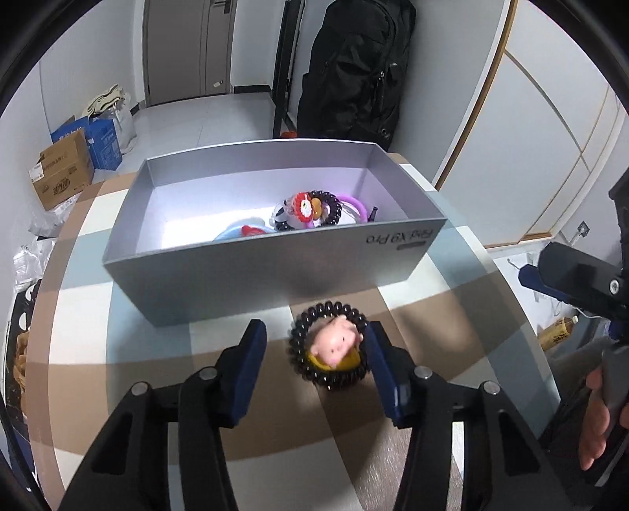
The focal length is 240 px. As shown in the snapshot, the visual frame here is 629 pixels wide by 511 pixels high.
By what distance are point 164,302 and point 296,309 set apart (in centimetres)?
7.8

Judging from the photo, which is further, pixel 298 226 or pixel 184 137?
pixel 184 137

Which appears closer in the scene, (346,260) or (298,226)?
(346,260)

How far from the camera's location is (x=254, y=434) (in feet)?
0.321

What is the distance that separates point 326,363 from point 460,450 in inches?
4.28

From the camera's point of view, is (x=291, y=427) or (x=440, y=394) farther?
(x=291, y=427)

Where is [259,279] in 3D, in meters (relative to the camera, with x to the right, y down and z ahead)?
(-0.027, 0.006, 0.116)

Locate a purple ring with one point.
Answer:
[353,204]

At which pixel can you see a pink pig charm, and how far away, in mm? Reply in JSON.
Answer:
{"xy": [329, 357], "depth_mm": 112}

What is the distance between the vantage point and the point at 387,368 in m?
0.078

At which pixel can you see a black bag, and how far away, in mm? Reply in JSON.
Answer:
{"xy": [353, 67], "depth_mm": 309}

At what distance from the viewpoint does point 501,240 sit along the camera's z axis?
725 millimetres

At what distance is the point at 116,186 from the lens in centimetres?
19.4

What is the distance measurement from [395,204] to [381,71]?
32.7cm

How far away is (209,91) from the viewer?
1.669 meters

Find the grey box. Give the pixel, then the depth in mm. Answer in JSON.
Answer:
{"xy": [275, 271], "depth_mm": 114}

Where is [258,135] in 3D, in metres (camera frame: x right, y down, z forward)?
(-0.316, -0.751, 1.201)

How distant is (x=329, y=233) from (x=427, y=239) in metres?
0.068

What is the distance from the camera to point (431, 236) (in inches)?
5.25

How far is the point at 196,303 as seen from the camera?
11.6 cm

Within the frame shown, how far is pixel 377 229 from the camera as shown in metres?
0.112
